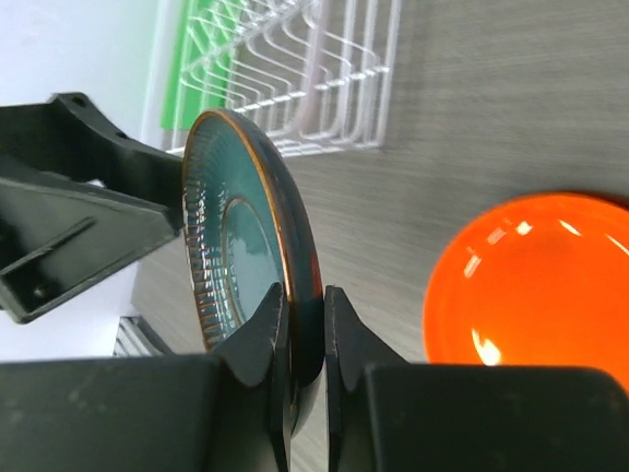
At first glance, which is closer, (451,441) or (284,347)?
(451,441)

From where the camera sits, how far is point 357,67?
0.405 meters

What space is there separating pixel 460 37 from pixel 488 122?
0.076m

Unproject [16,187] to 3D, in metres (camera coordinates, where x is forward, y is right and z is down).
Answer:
(0.171, -0.119, -0.019)

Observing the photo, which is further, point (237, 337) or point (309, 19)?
point (309, 19)

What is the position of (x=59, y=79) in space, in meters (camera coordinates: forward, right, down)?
(0.678, -0.403, -0.248)

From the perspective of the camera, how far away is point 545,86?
0.886 ft

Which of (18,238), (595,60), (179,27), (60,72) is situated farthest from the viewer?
(179,27)

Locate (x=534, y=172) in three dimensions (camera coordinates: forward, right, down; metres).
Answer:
(0.269, 0.140, -0.041)

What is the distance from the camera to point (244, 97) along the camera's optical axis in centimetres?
55.9

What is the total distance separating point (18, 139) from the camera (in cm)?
21.6

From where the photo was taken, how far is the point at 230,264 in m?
0.217

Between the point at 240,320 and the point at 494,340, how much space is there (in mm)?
161

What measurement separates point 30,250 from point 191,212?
0.249 ft

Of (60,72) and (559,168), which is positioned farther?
(60,72)

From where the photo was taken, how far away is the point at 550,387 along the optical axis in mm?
32

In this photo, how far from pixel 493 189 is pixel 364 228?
0.119 meters

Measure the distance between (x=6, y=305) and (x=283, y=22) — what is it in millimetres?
444

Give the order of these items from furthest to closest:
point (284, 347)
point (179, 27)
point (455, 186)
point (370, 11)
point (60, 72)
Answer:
point (179, 27) > point (60, 72) > point (370, 11) > point (455, 186) > point (284, 347)

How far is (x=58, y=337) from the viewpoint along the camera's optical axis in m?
0.768

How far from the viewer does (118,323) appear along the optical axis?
2.718 feet

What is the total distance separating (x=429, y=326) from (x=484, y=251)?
0.061 m

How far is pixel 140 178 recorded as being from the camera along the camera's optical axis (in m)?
0.236
